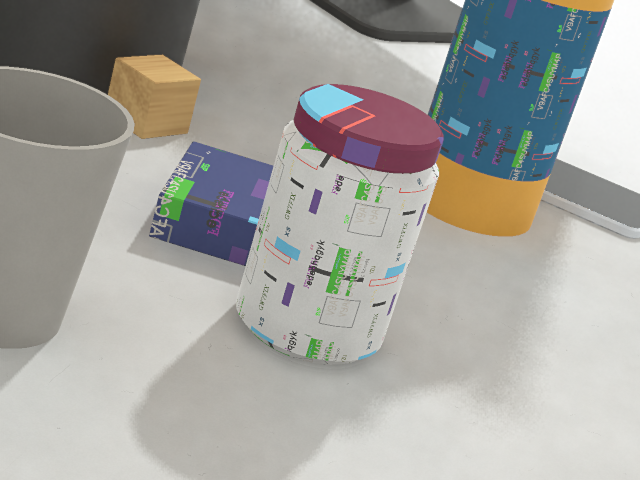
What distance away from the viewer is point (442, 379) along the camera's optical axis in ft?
2.391

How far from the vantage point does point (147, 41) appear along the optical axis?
0.942 meters

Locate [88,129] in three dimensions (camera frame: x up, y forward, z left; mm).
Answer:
(51, 663, 108)

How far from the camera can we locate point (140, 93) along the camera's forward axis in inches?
35.20

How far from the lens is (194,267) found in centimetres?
76.5

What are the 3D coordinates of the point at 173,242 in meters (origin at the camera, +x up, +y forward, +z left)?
(-0.001, 0.781, 0.080)

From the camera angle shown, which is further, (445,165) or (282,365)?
(445,165)

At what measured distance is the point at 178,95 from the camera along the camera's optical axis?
2.966ft

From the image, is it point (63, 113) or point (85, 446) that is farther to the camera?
point (63, 113)

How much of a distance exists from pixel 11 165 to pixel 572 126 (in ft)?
2.175

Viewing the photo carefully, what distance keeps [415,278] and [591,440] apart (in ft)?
0.521

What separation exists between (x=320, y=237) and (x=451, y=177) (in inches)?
9.69

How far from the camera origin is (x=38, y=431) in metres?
0.596

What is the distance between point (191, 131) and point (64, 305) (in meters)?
0.298

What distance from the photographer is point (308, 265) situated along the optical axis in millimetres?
681

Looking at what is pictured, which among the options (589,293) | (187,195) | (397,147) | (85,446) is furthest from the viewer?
(589,293)

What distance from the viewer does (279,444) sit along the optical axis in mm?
636
